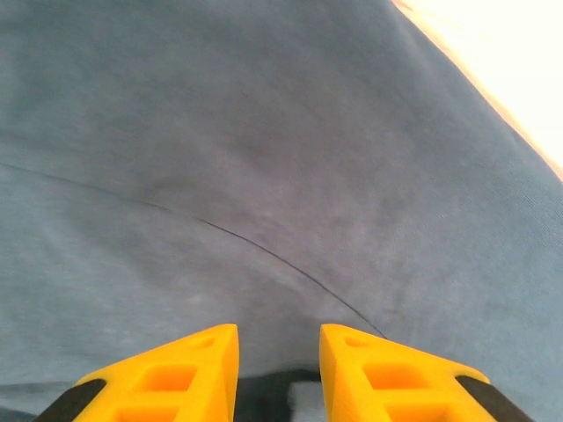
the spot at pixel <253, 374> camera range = 0.152 m.
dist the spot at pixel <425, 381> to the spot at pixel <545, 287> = 0.148 m.
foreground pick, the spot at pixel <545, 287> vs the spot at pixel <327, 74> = The spot at pixel <327, 74>.
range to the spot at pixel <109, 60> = 0.115 m.
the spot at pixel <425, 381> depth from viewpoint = 0.063 m.
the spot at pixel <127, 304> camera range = 0.137 m.
